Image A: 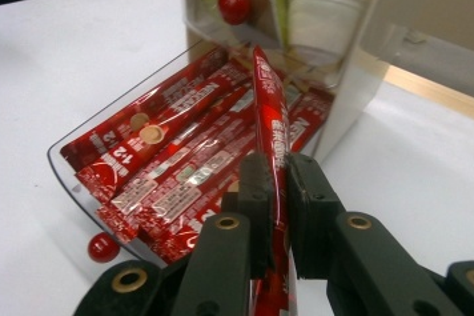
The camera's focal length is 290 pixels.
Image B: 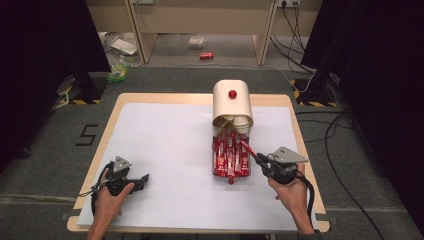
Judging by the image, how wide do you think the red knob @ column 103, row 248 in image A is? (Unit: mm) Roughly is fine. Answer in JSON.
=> {"result_mm": 16}
